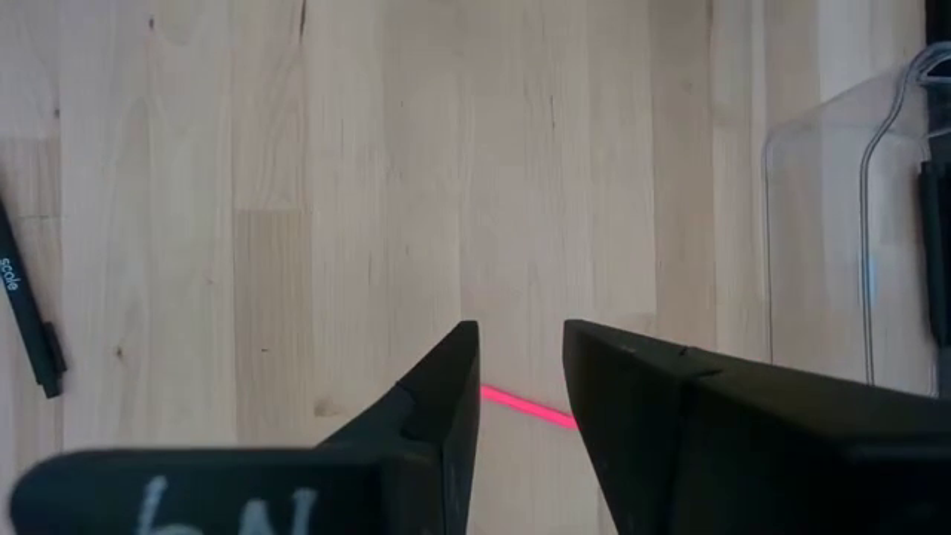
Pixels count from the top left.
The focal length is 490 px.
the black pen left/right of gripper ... left
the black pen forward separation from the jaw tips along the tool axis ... 14.8 cm
